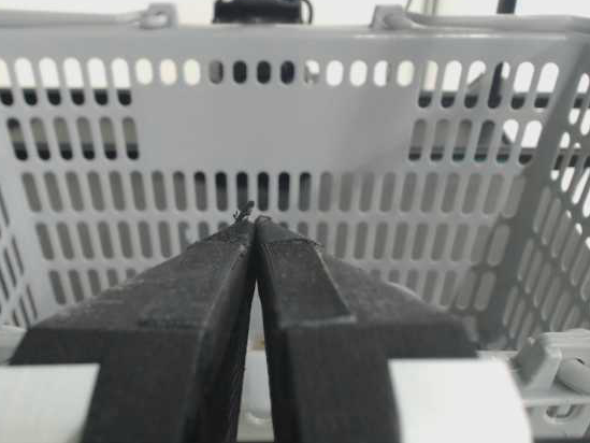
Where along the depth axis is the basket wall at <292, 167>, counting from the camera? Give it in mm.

463 mm

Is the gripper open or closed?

The gripper is closed, with its finger tips together.

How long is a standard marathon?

About 42.2 kilometres

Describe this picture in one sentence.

A black two-fingered gripper is in front of a grey plastic basket with rows of slotted holes.

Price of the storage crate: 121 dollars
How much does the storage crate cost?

The storage crate costs 121 dollars.

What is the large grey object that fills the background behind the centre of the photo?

A slotted plastic basket

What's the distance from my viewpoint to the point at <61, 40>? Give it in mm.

393 mm

